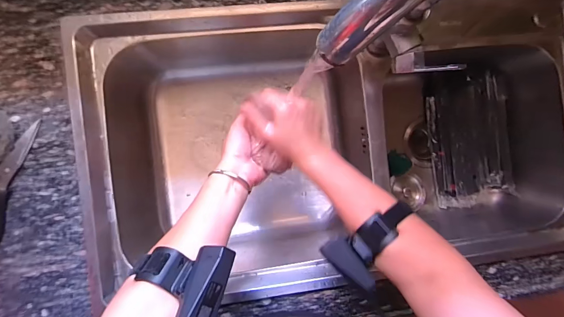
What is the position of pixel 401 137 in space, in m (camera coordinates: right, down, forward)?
(0.263, -0.046, 0.701)

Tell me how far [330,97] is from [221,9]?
27.5 cm

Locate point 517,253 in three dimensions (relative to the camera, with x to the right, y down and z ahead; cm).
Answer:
(37.6, 15.1, 50.6)

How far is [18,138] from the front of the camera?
470mm

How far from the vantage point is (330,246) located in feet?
1.279

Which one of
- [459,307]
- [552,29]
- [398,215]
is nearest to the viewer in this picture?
[459,307]

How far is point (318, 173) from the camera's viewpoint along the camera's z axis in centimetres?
41.1

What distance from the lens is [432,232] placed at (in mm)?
361

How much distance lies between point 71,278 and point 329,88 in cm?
52.8

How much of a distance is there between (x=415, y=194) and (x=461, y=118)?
180 millimetres

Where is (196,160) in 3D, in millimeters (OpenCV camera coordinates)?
(-174, 3, 684)

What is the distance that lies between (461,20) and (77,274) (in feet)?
2.300

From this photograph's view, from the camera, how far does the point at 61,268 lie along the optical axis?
48.2 cm

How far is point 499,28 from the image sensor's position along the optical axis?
54.5cm

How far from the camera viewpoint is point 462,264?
0.326 m

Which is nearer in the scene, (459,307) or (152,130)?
(459,307)

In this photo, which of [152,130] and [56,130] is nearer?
[56,130]

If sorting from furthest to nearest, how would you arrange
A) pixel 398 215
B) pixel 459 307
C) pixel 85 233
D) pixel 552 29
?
pixel 552 29 > pixel 85 233 > pixel 398 215 > pixel 459 307

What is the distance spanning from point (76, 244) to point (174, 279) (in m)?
0.250

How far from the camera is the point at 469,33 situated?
52.1 cm

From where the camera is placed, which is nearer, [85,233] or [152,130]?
[85,233]

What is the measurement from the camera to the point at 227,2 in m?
0.478

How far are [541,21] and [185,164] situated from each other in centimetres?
70.4
